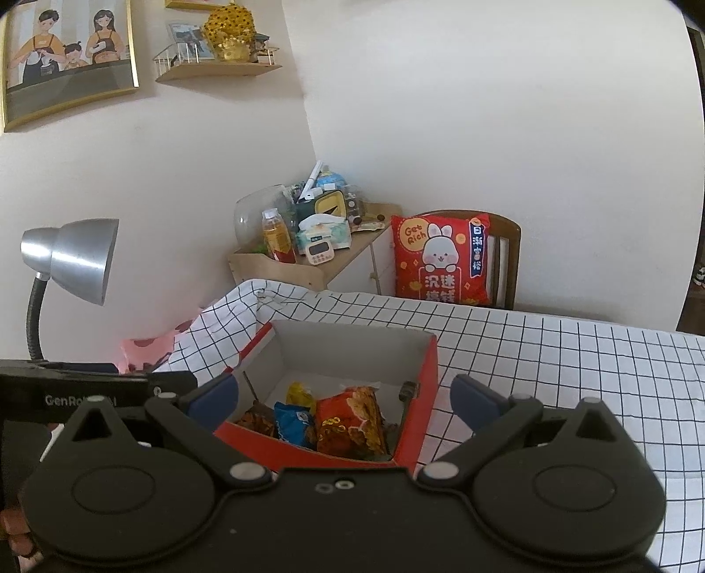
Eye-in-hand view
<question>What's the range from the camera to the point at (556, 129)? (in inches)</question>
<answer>31.9 inches</answer>
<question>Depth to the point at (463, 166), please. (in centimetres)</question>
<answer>104.8 centimetres</answer>
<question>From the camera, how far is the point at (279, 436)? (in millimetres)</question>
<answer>407 millimetres</answer>
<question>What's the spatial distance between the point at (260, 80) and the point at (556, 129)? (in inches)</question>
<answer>40.7 inches</answer>
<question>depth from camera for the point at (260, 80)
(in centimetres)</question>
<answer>95.2 centimetres</answer>
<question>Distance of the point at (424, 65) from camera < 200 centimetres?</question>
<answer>Yes</answer>
